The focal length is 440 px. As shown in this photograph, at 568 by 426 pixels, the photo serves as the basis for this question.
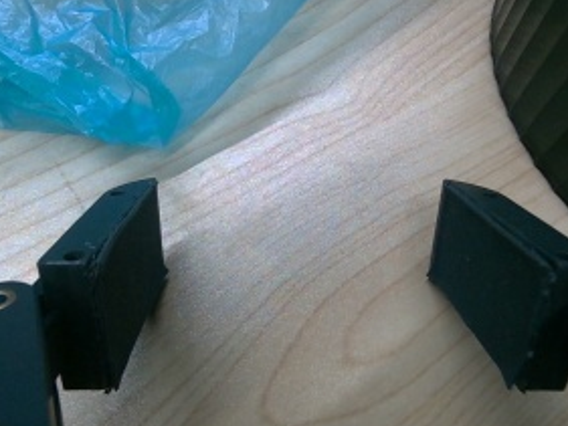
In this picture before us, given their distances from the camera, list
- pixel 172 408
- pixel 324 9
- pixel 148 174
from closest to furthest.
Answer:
1. pixel 172 408
2. pixel 148 174
3. pixel 324 9

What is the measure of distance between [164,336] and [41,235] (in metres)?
0.04

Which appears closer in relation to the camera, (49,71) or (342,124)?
(49,71)

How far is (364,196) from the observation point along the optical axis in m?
0.12

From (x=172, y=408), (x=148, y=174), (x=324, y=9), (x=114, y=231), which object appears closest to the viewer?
(x=114, y=231)

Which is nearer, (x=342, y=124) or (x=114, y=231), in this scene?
(x=114, y=231)

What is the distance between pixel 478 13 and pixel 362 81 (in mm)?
54

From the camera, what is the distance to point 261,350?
0.10 m

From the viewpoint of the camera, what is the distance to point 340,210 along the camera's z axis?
117mm

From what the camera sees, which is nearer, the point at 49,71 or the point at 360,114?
the point at 49,71

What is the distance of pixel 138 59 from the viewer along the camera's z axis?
102mm

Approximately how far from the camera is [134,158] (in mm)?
122

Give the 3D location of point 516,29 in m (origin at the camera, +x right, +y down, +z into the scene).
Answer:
(0.065, -0.052, 0.125)

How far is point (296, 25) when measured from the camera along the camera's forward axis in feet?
0.48

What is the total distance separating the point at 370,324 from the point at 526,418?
0.122ft

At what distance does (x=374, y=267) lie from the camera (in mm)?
110

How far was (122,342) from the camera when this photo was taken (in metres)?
0.07

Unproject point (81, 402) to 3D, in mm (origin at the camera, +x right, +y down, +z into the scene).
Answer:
(-44, 41, 94)

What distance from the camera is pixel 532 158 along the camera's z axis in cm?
12.4

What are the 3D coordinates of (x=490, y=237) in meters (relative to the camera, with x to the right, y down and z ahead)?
(0.036, 0.004, 0.078)

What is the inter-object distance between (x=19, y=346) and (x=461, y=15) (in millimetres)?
161

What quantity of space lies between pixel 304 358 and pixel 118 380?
0.04 metres

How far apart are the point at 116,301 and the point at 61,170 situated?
0.214ft
